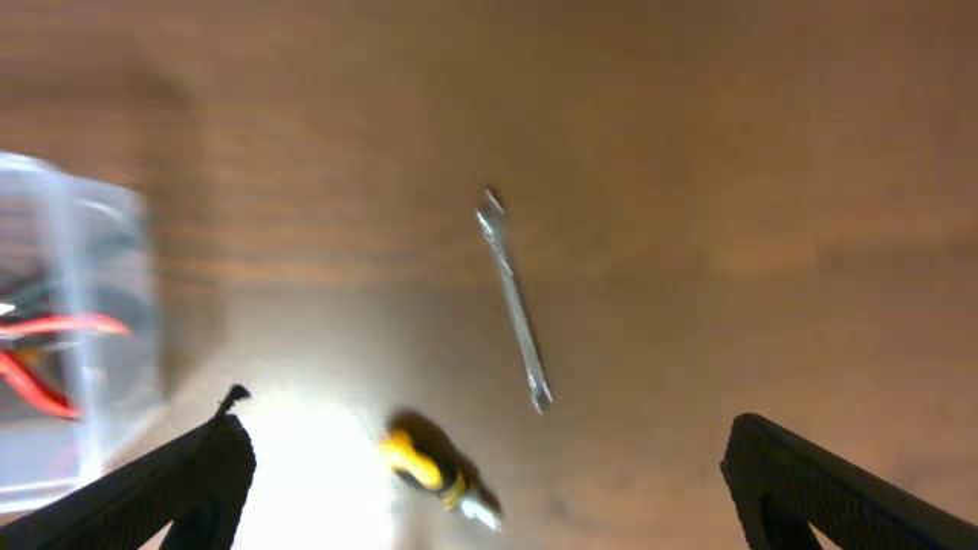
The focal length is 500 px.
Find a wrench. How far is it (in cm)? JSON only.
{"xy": [491, 213], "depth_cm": 37.3}
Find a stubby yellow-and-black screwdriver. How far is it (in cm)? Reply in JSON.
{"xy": [430, 472], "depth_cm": 35.9}
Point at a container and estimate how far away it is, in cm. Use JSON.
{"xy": [72, 236], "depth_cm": 33.8}
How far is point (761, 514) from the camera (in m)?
0.085
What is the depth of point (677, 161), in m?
0.385
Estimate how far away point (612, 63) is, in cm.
37.1
